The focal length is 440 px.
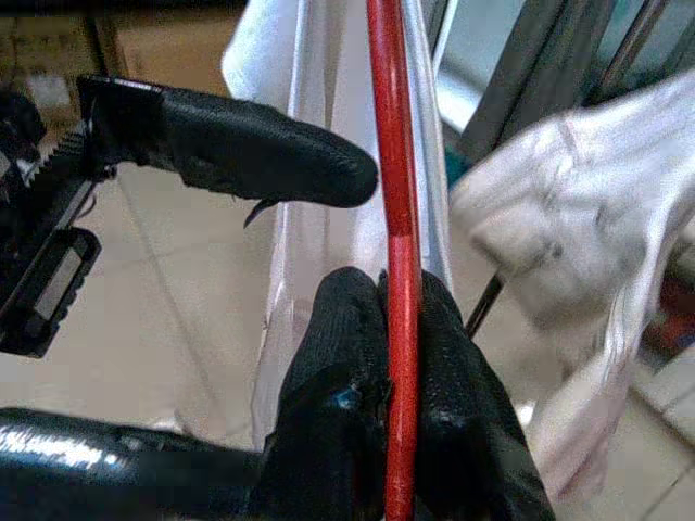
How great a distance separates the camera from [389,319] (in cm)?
6.7

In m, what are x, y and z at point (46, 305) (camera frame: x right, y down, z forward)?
(-0.092, 0.014, 0.132)

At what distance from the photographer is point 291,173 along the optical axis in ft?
0.362

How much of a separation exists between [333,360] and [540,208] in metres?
0.377

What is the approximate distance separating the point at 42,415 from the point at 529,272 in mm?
413

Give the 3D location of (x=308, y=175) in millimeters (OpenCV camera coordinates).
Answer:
(-9, -21, 109)

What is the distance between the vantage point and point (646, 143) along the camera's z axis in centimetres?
33.9

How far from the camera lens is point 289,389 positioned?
6.4 cm

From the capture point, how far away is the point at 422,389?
62mm

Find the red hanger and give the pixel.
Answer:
(393, 164)

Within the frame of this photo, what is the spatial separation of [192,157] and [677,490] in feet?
3.932

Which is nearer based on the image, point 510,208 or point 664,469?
point 510,208

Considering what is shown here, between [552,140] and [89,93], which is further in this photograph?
[552,140]

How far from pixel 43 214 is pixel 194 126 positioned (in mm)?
59

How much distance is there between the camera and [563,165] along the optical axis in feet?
1.238

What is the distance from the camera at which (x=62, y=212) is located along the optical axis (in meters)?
0.134

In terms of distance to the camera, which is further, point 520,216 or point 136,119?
point 520,216

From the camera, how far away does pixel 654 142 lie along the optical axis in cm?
33.5
